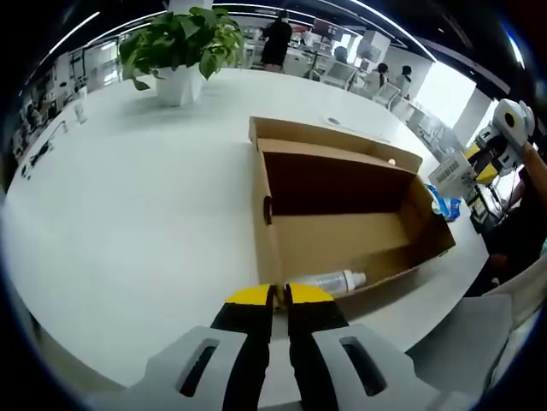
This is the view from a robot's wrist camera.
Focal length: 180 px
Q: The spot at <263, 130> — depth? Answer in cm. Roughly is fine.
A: 32
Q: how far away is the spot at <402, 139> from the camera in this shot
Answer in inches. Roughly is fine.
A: 25
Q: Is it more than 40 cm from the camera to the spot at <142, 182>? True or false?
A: False.
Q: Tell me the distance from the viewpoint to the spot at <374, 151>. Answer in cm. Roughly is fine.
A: 38
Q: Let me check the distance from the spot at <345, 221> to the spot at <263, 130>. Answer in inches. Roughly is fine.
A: 9
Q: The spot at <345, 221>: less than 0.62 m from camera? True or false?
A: True.
